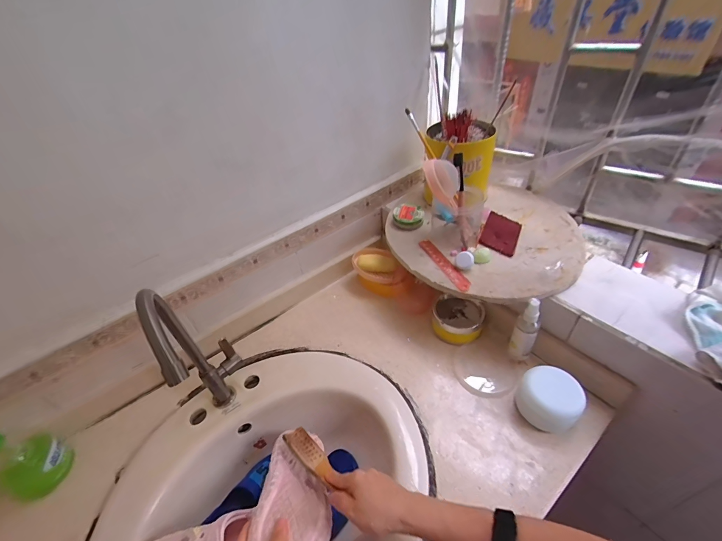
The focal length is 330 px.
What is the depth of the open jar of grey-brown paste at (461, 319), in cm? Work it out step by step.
Endpoints: (431, 319), (484, 319)
Real size ≈ 10.6 cm
Size in pixels = 484 - 431 = 53 px
Distance from the camera = focal length * real size / size in pixels = 330 * 10.6 / 53 = 66.0 cm
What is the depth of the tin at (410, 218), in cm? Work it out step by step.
Endpoints: (392, 217), (424, 217)
Real size ≈ 7.0 cm
Size in pixels = 424 - 392 = 32 px
Distance from the camera = focal length * real size / size in pixels = 330 * 7.0 / 32 = 72.2 cm
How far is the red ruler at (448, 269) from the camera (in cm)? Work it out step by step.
Endpoints: (420, 241), (468, 290)
Real size ≈ 13.0 cm
Size in pixels = sqrt((468 - 420)^2 + (290 - 241)^2) = 69 px
Distance from the camera = focal length * real size / size in pixels = 330 * 13.0 / 69 = 62.2 cm
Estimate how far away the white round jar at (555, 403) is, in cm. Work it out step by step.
Endpoints: (514, 399), (586, 399)
Real size ≈ 11.5 cm
Size in pixels = 586 - 514 = 72 px
Distance from the camera = focal length * real size / size in pixels = 330 * 11.5 / 72 = 52.7 cm
